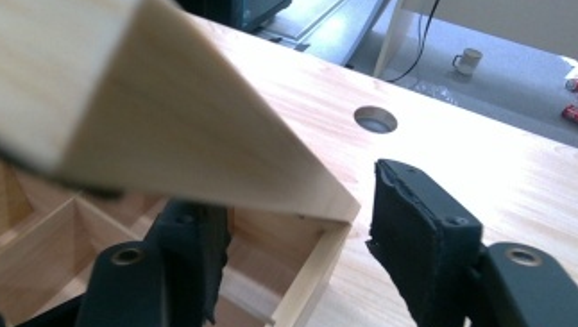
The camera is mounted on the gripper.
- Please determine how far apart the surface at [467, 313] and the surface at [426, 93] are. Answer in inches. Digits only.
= 70.5
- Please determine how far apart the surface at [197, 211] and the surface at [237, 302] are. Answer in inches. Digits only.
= 5.3
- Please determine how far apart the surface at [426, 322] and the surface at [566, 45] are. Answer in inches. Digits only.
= 67.4
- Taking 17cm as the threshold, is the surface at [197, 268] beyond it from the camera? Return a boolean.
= false
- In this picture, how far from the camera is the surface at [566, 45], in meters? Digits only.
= 1.425
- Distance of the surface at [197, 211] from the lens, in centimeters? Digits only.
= 7.5
